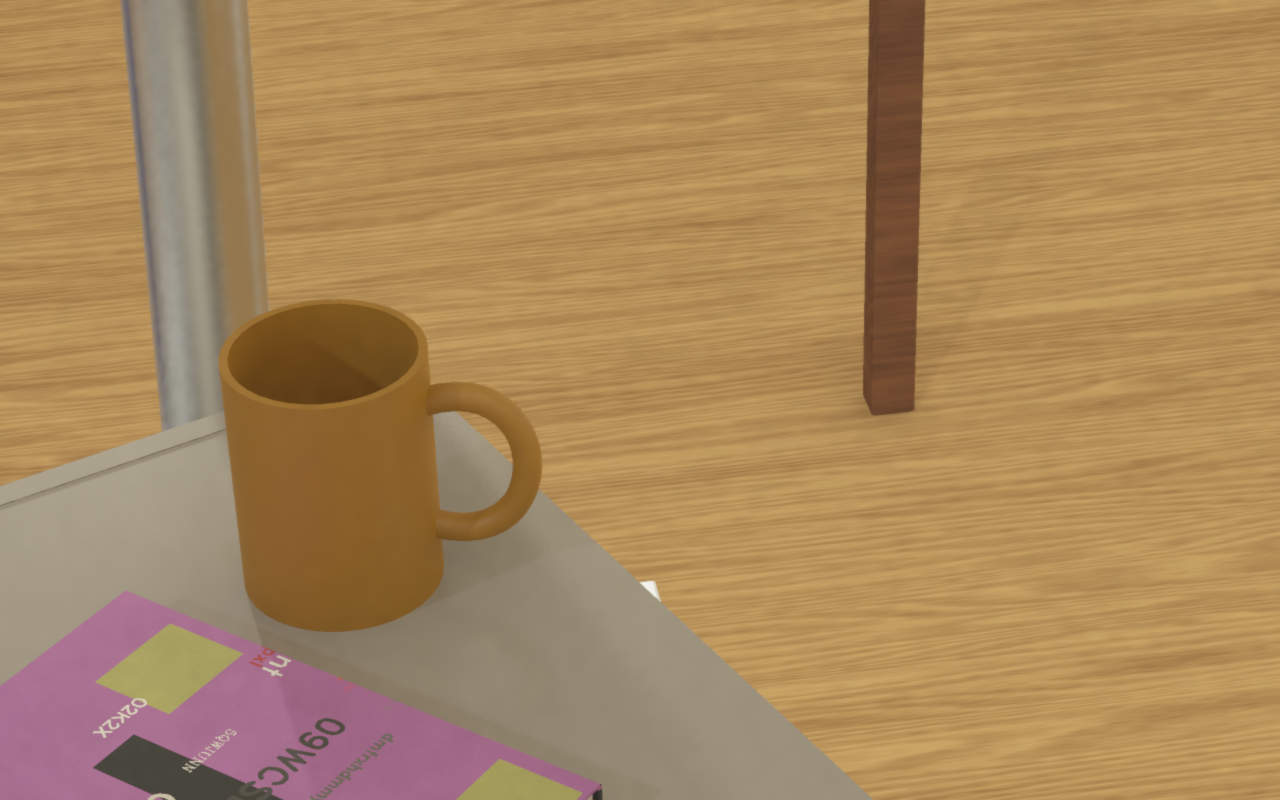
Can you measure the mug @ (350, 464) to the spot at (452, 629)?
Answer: 7.3 cm
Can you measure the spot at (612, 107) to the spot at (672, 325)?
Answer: 60.7 cm
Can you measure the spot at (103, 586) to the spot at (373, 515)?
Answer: 11.1 cm
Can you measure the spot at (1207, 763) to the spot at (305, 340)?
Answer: 220.7 cm
